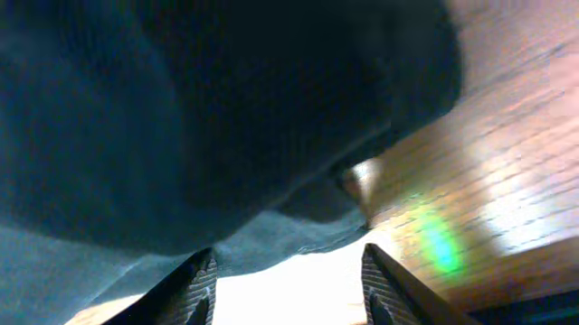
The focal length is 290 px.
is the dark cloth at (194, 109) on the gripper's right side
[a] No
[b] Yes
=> a
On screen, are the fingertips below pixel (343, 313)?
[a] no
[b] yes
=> a
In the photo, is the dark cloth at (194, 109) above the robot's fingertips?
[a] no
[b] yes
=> b
